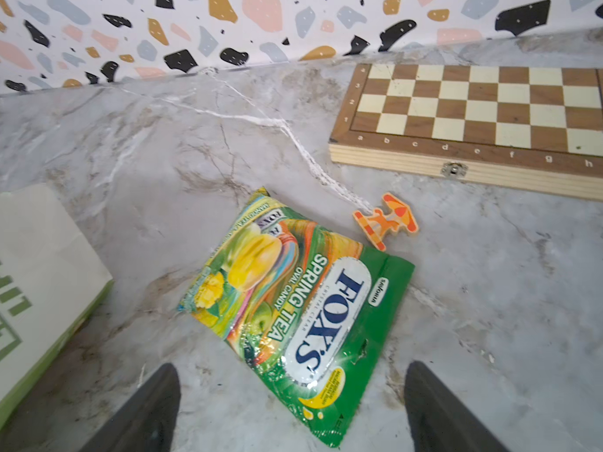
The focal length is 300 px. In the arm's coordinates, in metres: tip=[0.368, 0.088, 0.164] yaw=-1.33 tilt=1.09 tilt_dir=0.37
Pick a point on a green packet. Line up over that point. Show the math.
Green packet: pixel (297, 293)
Spot straight below the gripper: (335, 405)
Gap right in the image: about -0.021 m
Gap up in the image: about 0.069 m
Image right, in the arm's axes = (cos(yaw), sin(yaw)) = (cos(-1.33), sin(-1.33)) = (0.238, -0.971)
Image up, in the arm's axes = (-sin(yaw), cos(yaw)) = (0.971, 0.238)
Move = gap right * image right + gap up * image up = -0.021 * (0.238, -0.971) + 0.069 * (0.971, 0.238) = (0.062, 0.037) m
Target = tip + move = (0.368, 0.088) + (0.062, 0.037) = (0.430, 0.125) m
Distance to move = sqrt(0.062^2 + 0.037^2) = 0.072 m
Lined up to begin with (within 0.02 m)? 0.072 >= 0.02, so no
